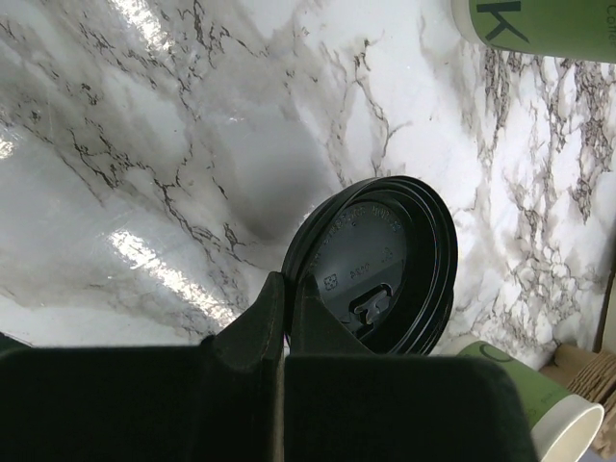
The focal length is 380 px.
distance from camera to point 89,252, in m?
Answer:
The depth is 0.169m.
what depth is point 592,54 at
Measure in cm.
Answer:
It's 16.7cm away.
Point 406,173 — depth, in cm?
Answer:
I'd say 24.4cm.
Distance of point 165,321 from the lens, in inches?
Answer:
7.9in.
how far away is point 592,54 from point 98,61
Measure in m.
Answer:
Best guess: 0.210m.
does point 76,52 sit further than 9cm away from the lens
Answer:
Yes
